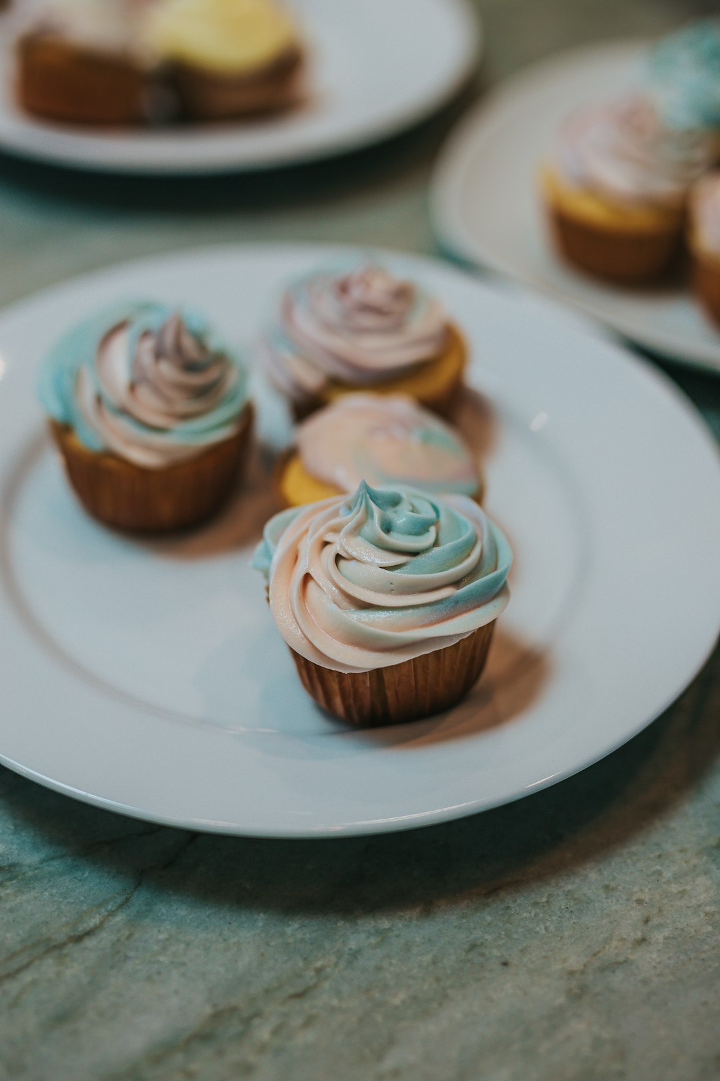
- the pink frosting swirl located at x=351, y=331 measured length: 2.6in
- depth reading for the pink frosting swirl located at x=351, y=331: 23.8in
